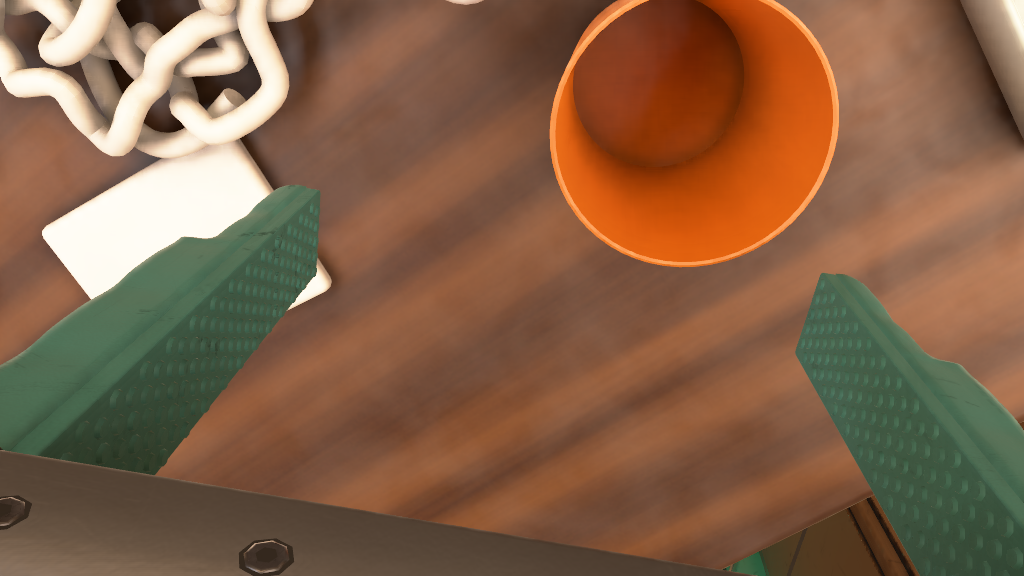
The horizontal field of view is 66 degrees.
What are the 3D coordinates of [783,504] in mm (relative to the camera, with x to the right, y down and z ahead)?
(128, 102, 375)

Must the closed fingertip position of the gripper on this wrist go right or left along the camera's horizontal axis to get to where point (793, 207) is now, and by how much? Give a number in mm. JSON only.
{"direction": "right", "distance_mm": 65}

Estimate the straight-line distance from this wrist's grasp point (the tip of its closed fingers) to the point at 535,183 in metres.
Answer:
0.122

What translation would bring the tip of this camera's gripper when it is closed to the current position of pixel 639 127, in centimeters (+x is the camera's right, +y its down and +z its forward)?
(3.5, -5.7, 9.5)

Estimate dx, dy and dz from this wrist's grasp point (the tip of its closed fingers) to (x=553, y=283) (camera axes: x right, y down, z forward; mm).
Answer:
(5, 2, 132)

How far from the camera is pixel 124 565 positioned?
0.067m

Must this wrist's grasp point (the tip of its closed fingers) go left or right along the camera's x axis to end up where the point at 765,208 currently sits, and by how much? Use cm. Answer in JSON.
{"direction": "right", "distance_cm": 6.2}

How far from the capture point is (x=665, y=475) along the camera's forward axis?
37.3cm

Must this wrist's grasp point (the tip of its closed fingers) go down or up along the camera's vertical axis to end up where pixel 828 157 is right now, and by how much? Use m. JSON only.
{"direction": "up", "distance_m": 0.031}

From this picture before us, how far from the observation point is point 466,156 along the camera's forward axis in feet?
1.053

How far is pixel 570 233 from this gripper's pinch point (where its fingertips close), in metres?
0.125

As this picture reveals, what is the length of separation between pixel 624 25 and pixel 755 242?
0.358 feet

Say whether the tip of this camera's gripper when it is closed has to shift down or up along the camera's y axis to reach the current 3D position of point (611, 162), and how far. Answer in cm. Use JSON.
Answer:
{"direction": "up", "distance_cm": 4.3}

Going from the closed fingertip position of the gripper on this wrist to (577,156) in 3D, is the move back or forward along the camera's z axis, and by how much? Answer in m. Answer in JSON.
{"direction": "forward", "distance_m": 0.053}

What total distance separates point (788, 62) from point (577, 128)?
0.079 meters

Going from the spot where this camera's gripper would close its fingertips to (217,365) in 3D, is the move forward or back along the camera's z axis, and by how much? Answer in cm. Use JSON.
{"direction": "back", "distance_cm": 5.9}

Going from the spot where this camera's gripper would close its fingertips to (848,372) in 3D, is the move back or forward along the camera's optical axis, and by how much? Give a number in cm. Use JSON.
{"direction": "back", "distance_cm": 3.1}

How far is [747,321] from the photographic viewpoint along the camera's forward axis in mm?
340

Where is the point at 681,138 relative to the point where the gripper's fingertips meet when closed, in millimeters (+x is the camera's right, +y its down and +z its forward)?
(51, -53, 95)

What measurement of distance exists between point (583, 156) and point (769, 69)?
0.066 metres
